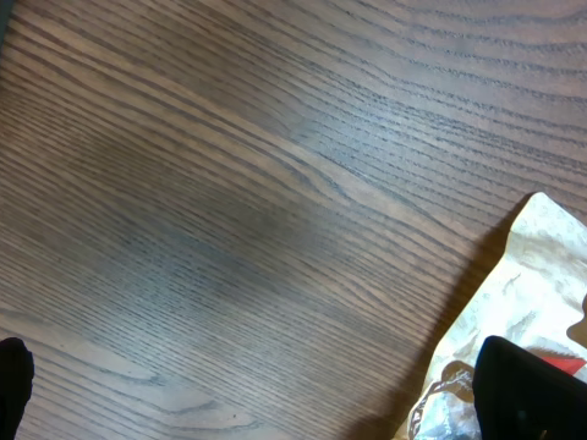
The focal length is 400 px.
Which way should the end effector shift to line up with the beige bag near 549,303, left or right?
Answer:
right
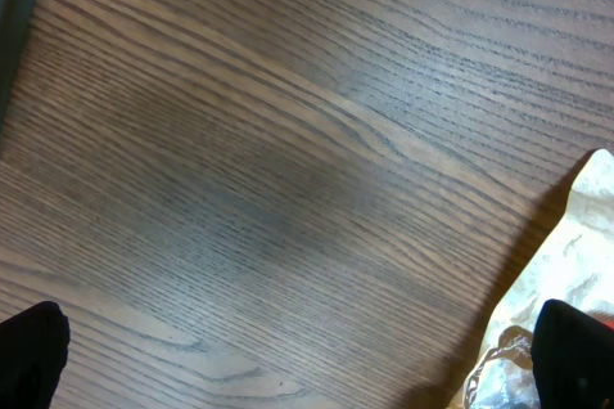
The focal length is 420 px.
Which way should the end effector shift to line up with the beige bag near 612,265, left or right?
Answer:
right
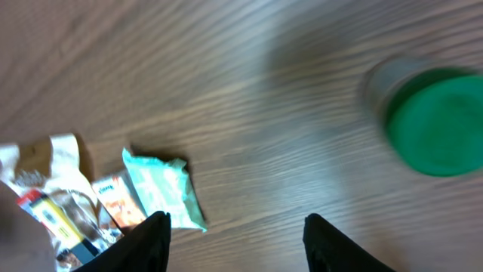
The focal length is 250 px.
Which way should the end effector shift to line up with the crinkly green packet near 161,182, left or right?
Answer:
left
